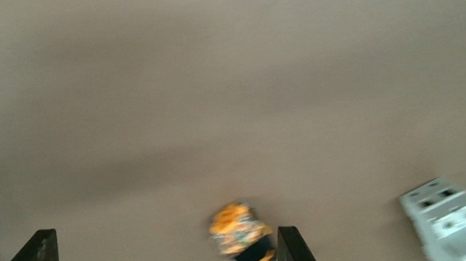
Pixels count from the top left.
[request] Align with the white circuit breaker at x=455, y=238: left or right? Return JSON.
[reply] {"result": "right"}
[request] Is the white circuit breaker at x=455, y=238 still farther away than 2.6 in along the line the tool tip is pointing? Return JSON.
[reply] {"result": true}
